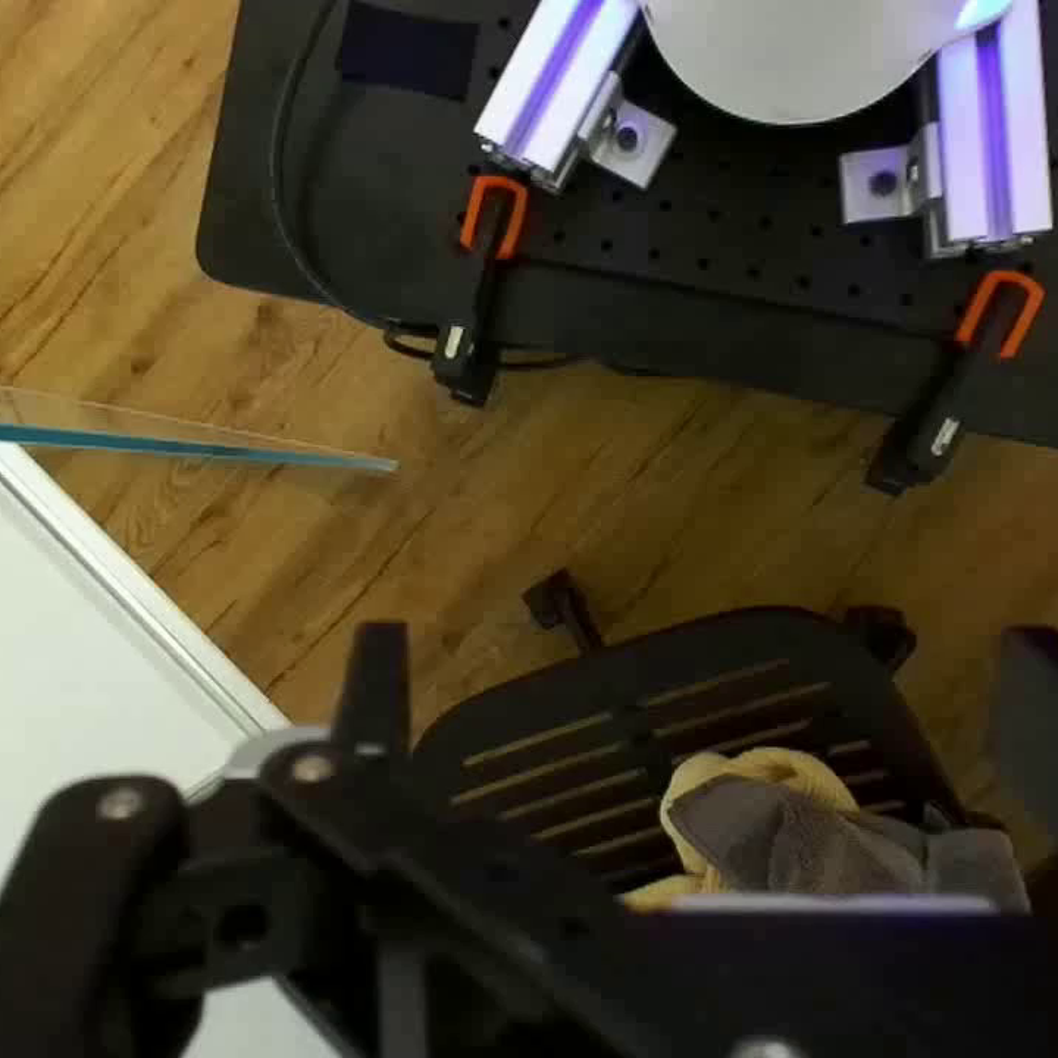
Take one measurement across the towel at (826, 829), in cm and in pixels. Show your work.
True size: about 22.7 cm
Edge pixels: (665, 829), (998, 830)
Size in the image = sqrt((998 - 665)^2 + (830 - 829)^2) = 333 px
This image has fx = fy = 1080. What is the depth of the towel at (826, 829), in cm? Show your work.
Distance = focal length * true size / size in the image = 1080 * 22.7 / 333 = 73.6 cm
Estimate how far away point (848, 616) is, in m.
1.251
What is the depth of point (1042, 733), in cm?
14.7
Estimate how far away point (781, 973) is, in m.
0.083
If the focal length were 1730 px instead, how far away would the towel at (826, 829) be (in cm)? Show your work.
Distance = focal length * true size / size in the image = 1730 * 22.7 / 333 = 117.9 cm
